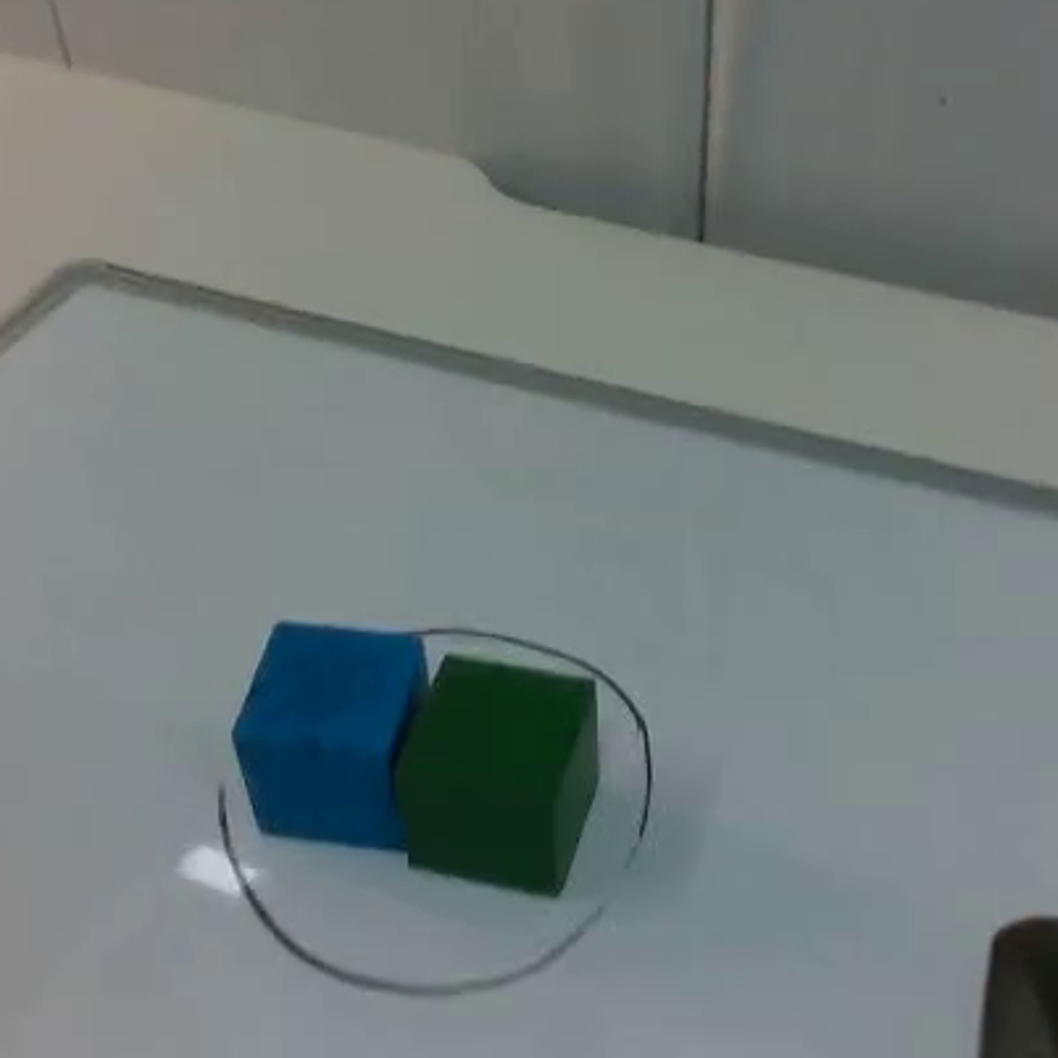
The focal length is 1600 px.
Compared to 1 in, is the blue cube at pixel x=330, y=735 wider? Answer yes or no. yes
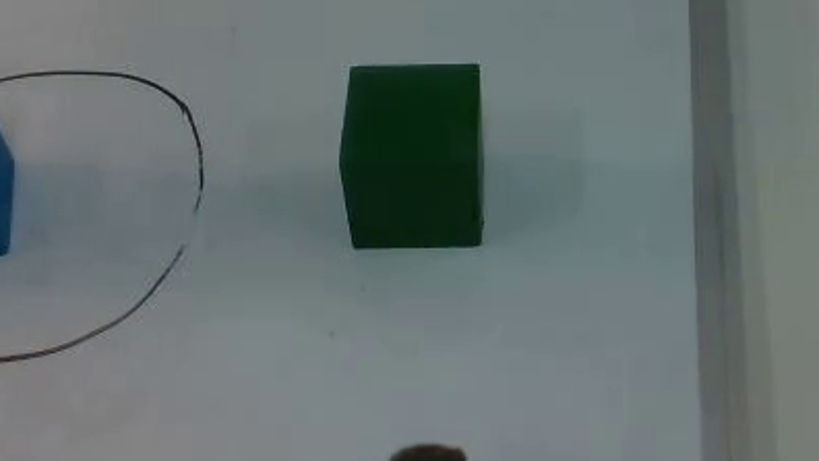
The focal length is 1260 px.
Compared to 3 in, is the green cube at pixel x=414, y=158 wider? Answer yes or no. no
